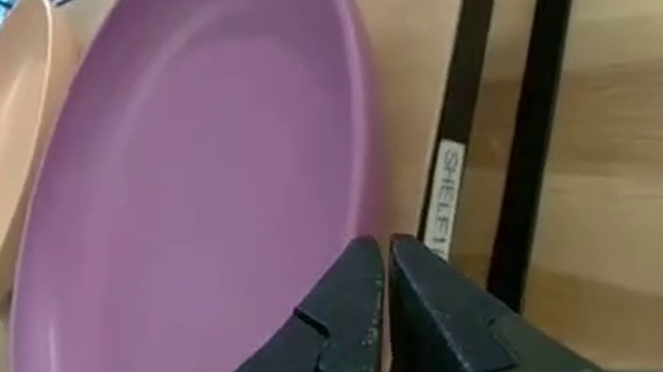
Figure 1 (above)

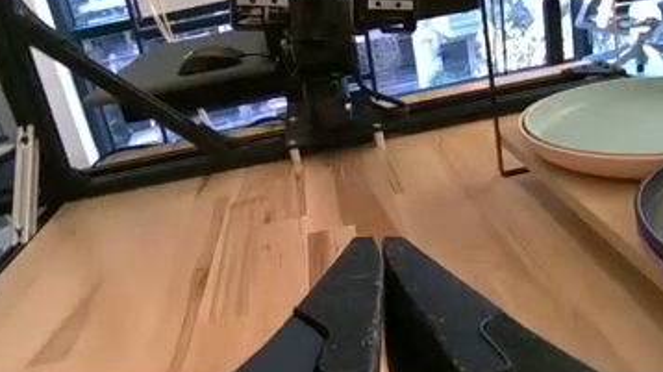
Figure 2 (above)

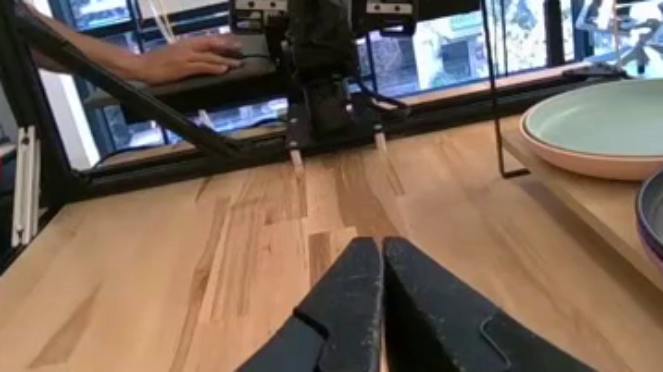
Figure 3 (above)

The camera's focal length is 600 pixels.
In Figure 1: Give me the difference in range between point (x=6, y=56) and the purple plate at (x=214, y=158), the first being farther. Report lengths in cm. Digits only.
16.4
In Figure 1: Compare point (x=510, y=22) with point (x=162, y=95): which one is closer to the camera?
point (x=510, y=22)
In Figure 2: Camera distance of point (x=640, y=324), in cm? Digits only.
36.2
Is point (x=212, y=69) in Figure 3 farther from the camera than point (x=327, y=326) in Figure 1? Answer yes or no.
Yes
